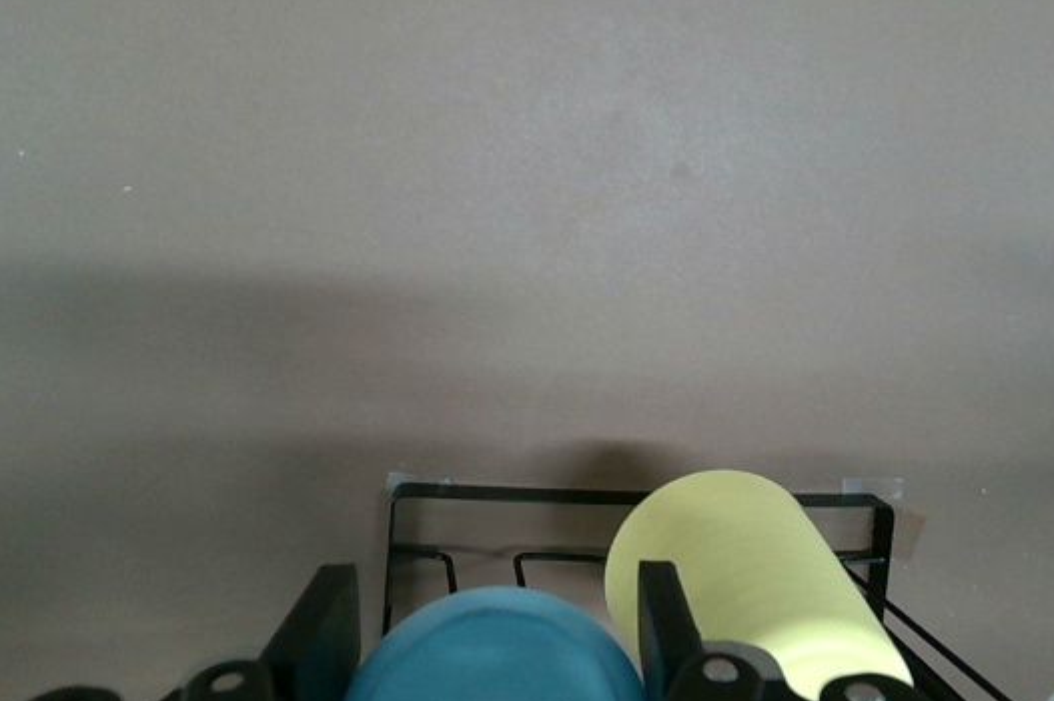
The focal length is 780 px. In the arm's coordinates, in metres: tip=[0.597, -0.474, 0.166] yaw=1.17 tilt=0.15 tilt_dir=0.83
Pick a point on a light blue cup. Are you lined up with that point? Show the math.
Light blue cup: pixel (491, 687)
Going straight down, the gripper lands at: (498, 598)
Error right in the image ≈ -0.004 m
Error up in the image ≈ 0.006 m (as if seen from straight overhead; perspective puts the point's pixel below the landing spot)
Image right, in the arm's axes = (cos(yaw), sin(yaw)) = (cos(1.17), sin(1.17)) = (0.390, 0.921)
Image up, in the arm's axes = (-sin(yaw), cos(yaw)) = (-0.921, 0.390)
Move = error right × image right + error up × image up = -0.004 × (0.390, 0.921) + 0.006 × (-0.921, 0.390) = (-0.007, -0.001) m
Goal = tip + move = (0.597, -0.474) + (-0.007, -0.001) = (0.590, -0.475) m
Length of the move = √((-0.007)² + (-0.001)²) = 0.007 m
Lined up (within 0.02 m)? 0.007 < 0.02, so yes
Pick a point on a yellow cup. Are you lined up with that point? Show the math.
Yellow cup: pixel (752, 577)
Going straight down, the gripper lands at: (498, 598)
Error right in the image ≈ 0.073 m
Error up in the image ≈ -0.022 m (as if seen from straight overhead; perspective puts the point's pixel above the landing spot)
Image right, in the arm's axes = (cos(yaw), sin(yaw)) = (cos(1.17), sin(1.17)) = (0.390, 0.921)
Image up, in the arm's axes = (-sin(yaw), cos(yaw)) = (-0.921, 0.390)
Move = error right × image right + error up × image up = 0.073 × (0.390, 0.921) + (-0.022) × (-0.921, 0.390) = (0.049, 0.059) m
Goal = tip + move = (0.597, -0.474) + (0.049, 0.059) = (0.646, -0.415) m
Length of the move = √(0.049² + 0.059²) = 0.077 m
Lined up (within 0.02 m)? 0.077 ≥ 0.02, so no
